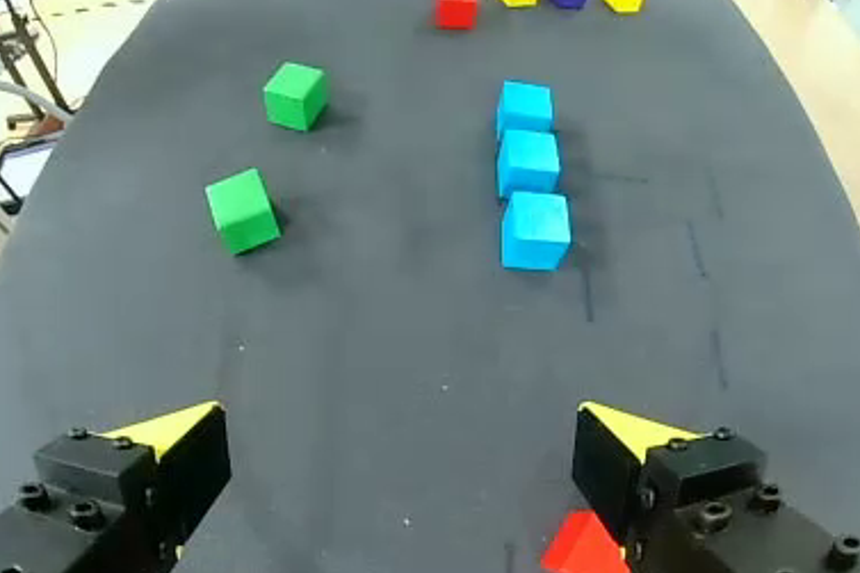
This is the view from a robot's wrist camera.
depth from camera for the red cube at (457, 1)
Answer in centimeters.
35.2

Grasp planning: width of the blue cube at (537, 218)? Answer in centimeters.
3.4

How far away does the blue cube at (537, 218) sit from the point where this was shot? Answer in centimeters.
24.1

